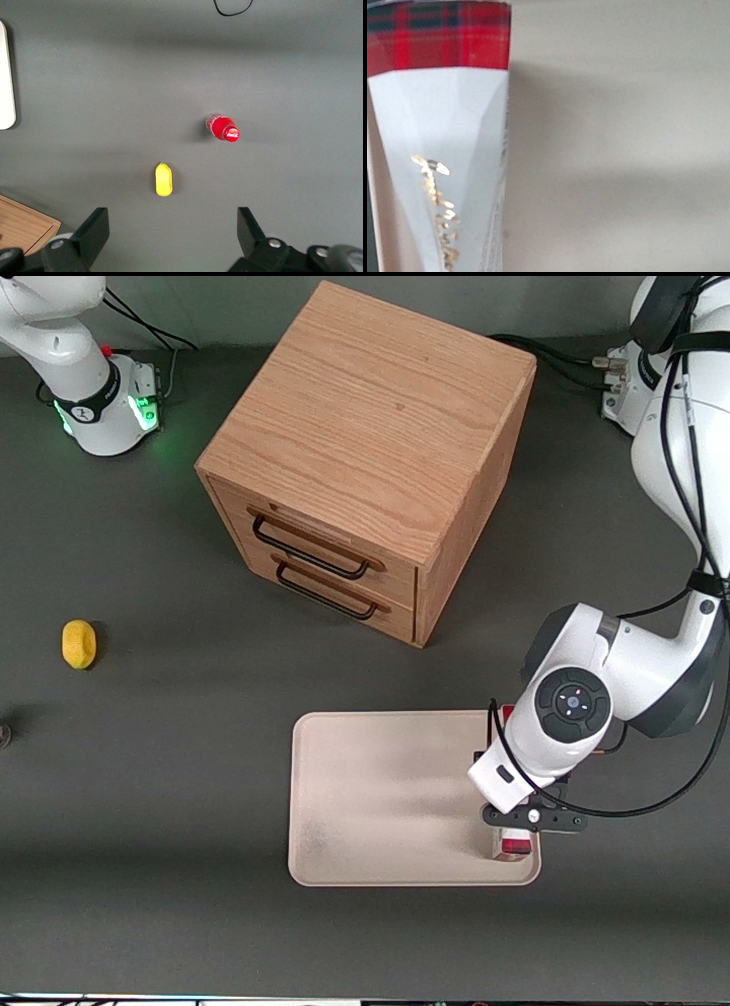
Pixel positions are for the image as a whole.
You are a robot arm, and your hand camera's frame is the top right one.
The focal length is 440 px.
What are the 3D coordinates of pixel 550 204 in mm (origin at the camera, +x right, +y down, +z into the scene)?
(1, 37, 238)

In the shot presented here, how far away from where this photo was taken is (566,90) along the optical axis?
240mm

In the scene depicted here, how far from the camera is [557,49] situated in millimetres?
239

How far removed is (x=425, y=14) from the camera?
123mm

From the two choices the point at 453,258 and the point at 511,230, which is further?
the point at 511,230

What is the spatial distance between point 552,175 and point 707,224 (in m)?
0.089

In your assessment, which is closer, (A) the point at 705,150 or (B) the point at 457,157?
(B) the point at 457,157

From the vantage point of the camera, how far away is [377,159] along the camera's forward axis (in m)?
0.222

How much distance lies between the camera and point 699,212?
249 mm

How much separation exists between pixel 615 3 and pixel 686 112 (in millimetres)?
68

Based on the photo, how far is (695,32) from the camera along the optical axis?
0.818 feet

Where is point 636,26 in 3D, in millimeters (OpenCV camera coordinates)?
(45, -56, 245)

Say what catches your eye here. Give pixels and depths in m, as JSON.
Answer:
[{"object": "red cookie box", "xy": [442, 188], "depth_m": 0.118}, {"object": "tray", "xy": [663, 165], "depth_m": 0.246}]

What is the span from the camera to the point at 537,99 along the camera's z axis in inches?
9.36

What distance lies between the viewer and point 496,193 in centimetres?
12.6

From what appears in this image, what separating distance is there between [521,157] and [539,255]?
5.5 centimetres

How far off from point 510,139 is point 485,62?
11.3 cm
